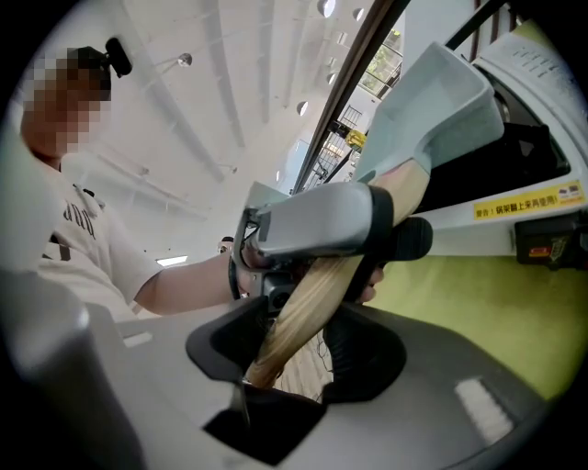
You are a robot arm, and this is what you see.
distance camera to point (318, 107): 4.93 metres
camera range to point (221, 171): 4.08 metres
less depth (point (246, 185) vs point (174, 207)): point (174, 207)
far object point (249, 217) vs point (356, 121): point (356, 121)
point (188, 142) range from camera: 2.34 metres
